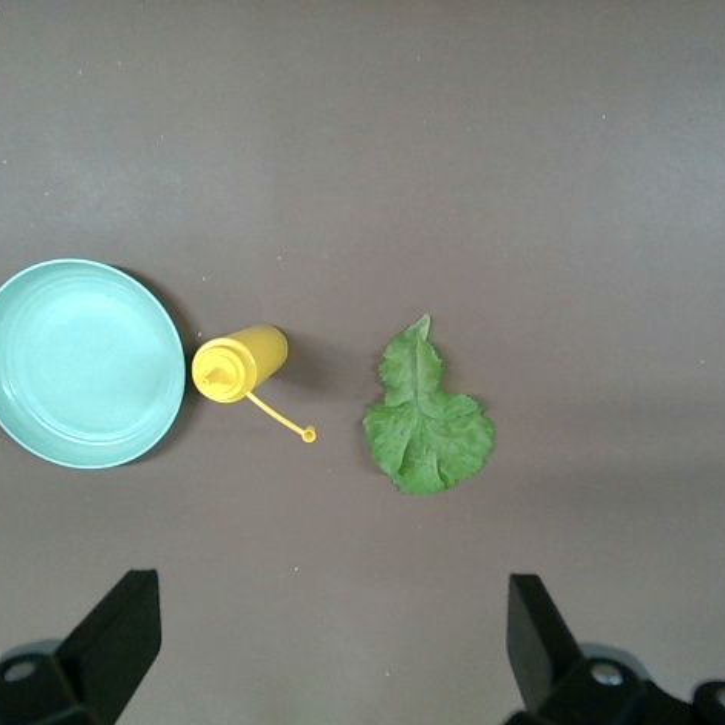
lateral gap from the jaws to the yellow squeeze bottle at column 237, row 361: left by 8.6 cm
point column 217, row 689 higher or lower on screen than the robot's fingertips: lower
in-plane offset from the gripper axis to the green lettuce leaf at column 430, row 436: right by 6.4 cm and down by 4.9 cm
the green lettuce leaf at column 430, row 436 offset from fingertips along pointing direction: 39.8 cm
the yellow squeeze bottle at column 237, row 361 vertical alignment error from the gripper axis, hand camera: up by 3.7 cm
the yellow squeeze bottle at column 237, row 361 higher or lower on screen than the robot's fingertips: higher
